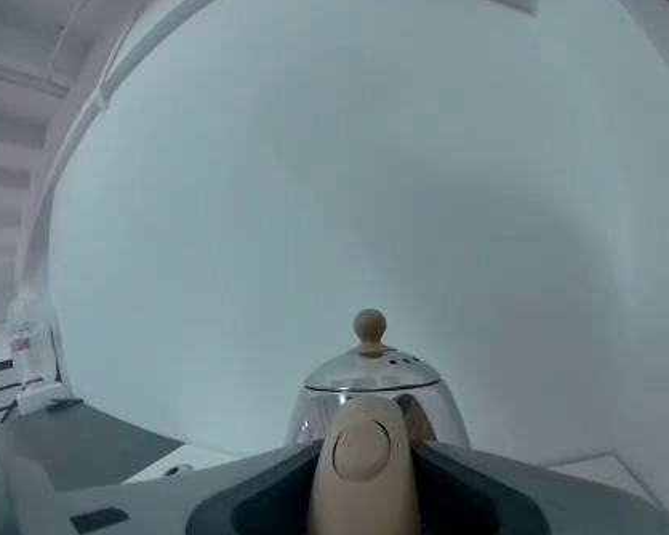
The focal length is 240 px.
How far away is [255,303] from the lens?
34.7 cm

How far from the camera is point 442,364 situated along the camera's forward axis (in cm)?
24.0

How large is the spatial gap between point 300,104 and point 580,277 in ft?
1.452

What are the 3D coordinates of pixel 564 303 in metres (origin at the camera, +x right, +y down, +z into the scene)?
(0.251, 0.027, 0.194)

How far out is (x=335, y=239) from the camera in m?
0.307

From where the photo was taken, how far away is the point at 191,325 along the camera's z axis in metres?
0.399

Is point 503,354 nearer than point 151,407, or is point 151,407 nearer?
point 503,354

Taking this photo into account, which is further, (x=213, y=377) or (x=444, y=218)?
(x=213, y=377)

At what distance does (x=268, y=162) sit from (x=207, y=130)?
0.199m

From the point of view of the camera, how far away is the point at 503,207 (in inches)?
9.17

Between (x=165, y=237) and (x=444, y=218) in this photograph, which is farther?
(x=165, y=237)

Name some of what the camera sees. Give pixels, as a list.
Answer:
- kettle (368, 385)

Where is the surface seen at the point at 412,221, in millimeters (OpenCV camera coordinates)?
(88, -55, 272)

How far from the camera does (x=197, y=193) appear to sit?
42.2cm

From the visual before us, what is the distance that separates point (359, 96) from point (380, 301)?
287mm

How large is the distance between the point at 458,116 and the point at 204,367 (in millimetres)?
542

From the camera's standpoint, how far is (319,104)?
341 mm

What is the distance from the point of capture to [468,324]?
0.771 ft
